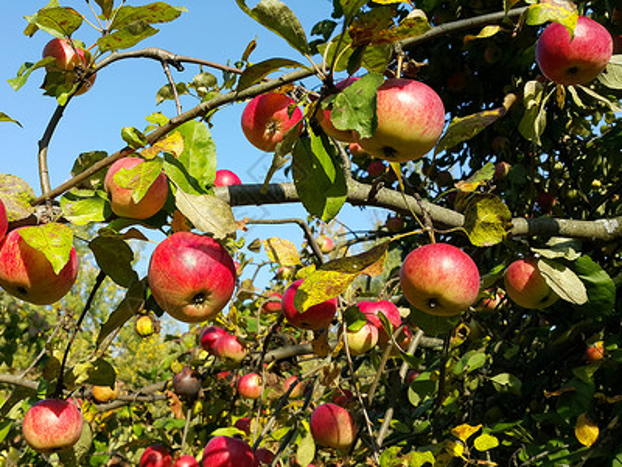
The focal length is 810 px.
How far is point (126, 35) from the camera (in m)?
0.688
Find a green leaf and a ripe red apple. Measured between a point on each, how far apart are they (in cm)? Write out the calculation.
Green leaf: pixel (319, 176), depth ≈ 65.0 cm
Ripe red apple: pixel (192, 276), depth ≈ 67.9 cm
Gap across the image ≈ 13.1 cm
Depth gap = 67.9 - 65.0 = 2.9 cm
Straight-line distance = √(gap across the image² + depth gap²) = √(13.1² + 2.9²) = 13.4 cm
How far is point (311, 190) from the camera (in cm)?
65.5
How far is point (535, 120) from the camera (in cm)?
82.6
